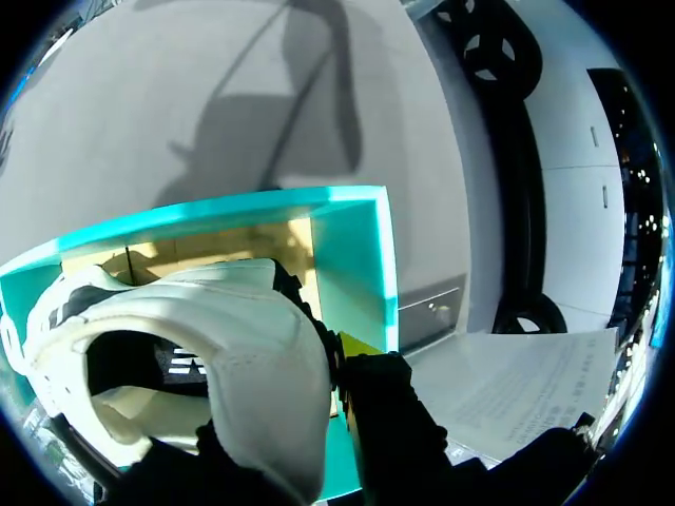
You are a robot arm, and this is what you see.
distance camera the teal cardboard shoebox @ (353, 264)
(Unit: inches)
Around 5.7 inches.

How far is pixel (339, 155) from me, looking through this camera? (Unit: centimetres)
The depth is 24.4 centimetres.

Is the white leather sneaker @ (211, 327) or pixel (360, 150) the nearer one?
Closer: the white leather sneaker @ (211, 327)

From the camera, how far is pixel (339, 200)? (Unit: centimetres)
That's 10.2 centimetres.

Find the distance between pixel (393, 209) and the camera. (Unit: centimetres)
Roughly 27.4 centimetres.

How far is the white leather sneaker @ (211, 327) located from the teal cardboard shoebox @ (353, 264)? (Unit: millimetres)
The distance is about 98 millimetres.

